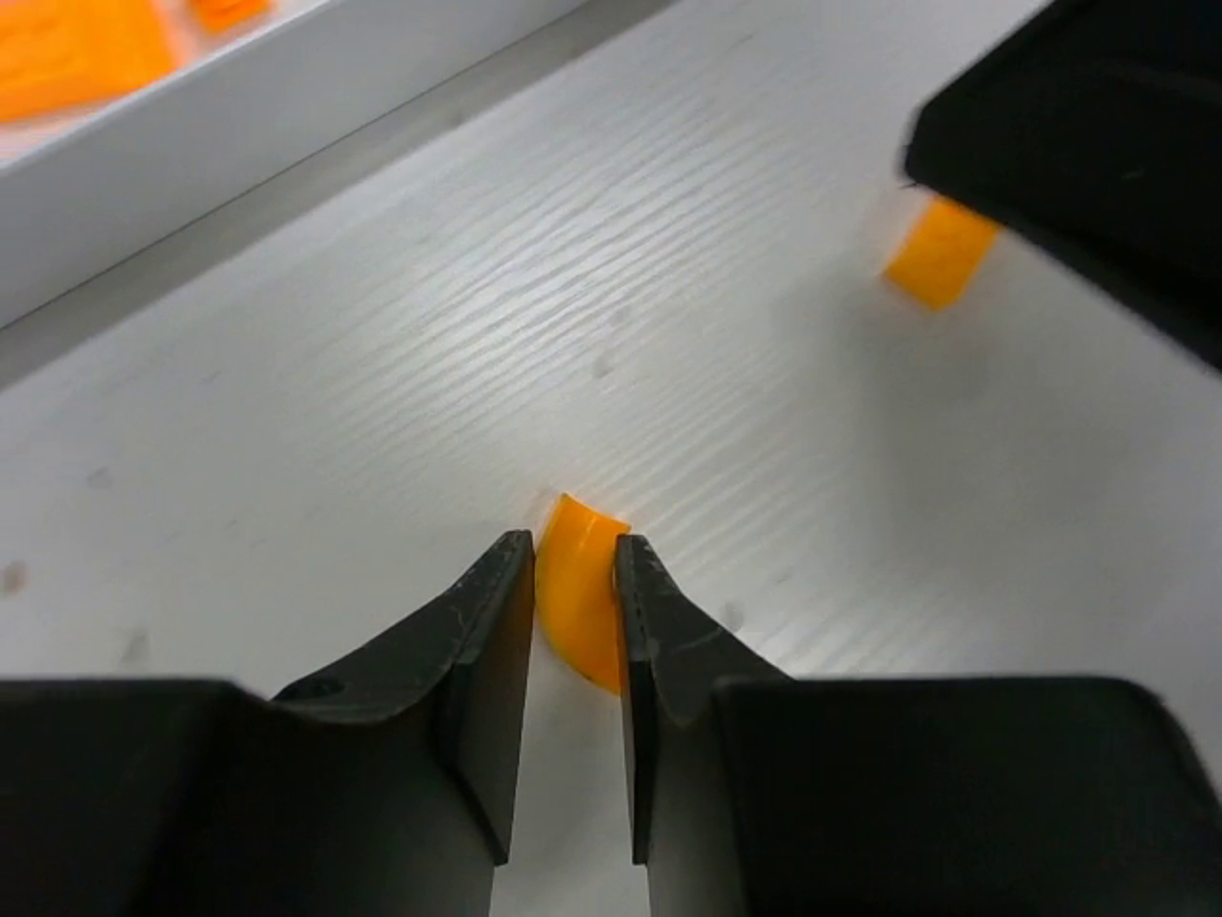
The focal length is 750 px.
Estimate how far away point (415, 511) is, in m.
0.15
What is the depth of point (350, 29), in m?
0.13
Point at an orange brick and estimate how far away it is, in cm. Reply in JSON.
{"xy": [948, 243], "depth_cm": 16.8}
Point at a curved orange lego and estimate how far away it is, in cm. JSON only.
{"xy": [575, 591], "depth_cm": 15.0}
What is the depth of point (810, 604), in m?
0.17
